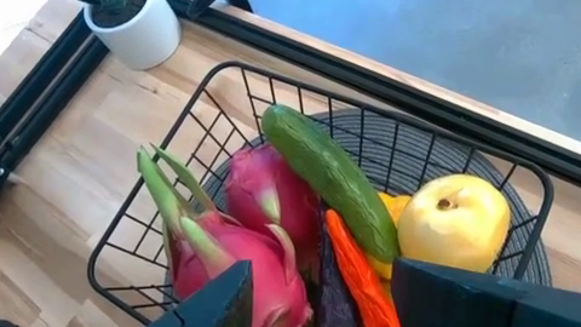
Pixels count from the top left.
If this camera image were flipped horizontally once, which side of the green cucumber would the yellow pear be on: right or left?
left
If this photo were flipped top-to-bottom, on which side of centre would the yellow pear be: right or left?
right
